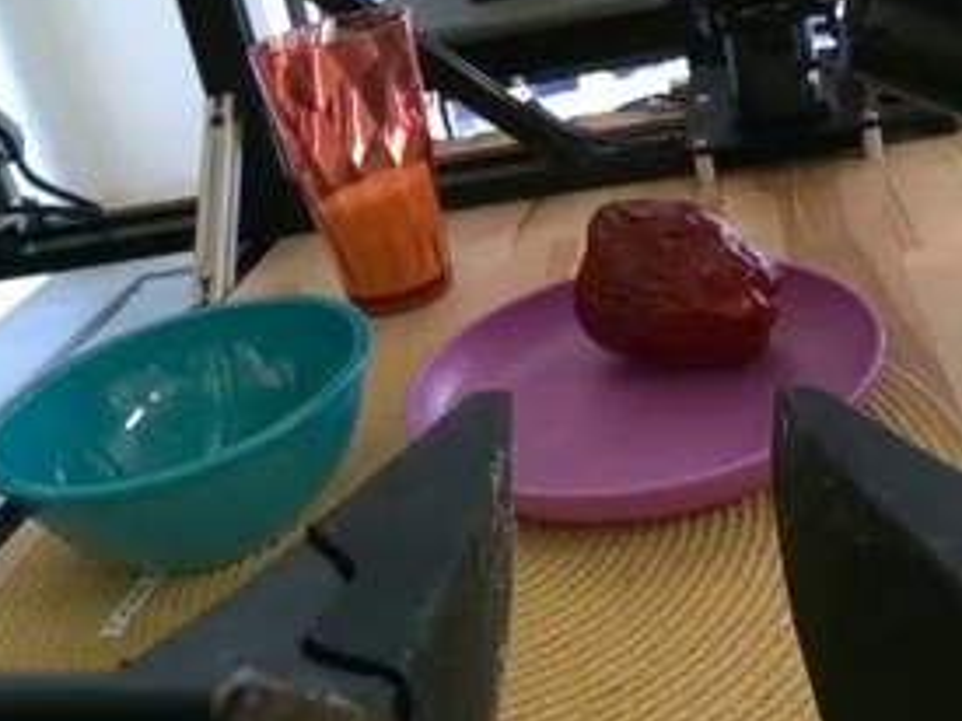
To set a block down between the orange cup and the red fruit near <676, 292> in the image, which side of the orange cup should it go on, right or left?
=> right
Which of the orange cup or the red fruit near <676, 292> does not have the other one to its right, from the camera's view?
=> the red fruit
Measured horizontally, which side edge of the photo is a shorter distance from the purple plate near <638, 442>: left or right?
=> right
